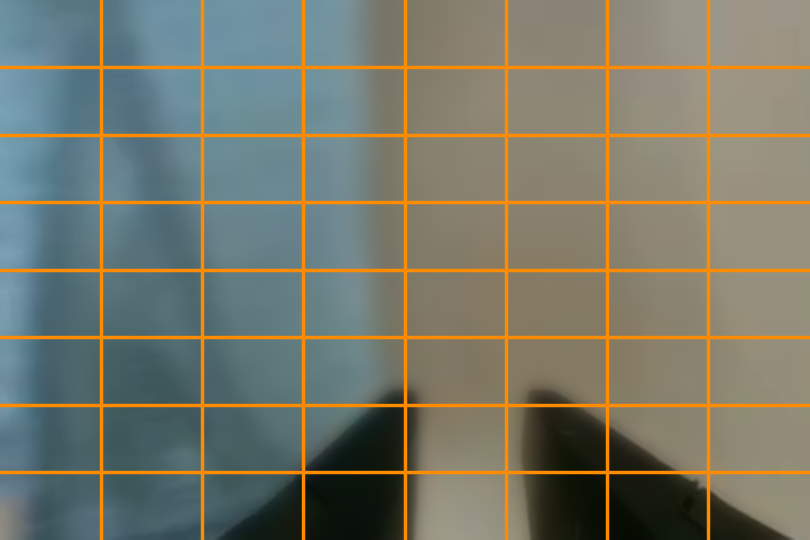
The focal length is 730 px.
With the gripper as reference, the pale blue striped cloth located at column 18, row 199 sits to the left.
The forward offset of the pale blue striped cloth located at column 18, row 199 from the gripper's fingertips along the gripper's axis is 5.7 cm.
